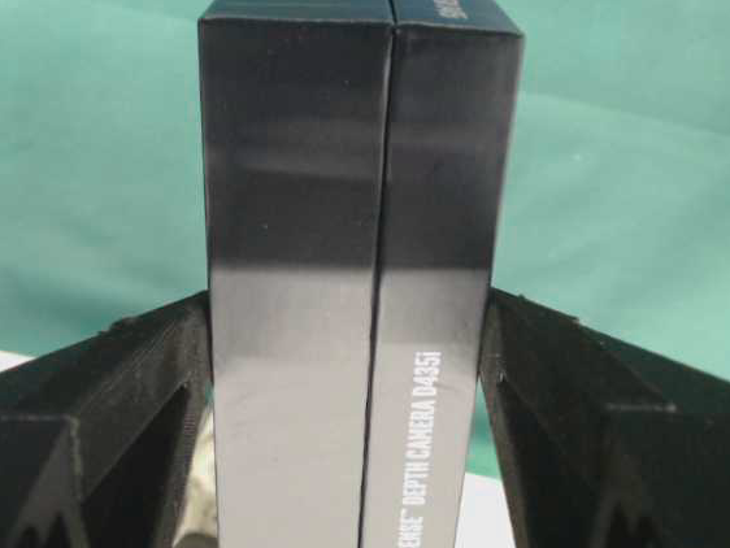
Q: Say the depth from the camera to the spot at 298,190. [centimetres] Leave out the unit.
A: 12.3
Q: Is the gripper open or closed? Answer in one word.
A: Open
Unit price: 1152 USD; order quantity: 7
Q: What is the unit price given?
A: 1152 USD
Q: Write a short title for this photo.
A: Dark box between gripper fingers
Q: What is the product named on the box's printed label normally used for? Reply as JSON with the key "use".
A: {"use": "capturing depth images"}
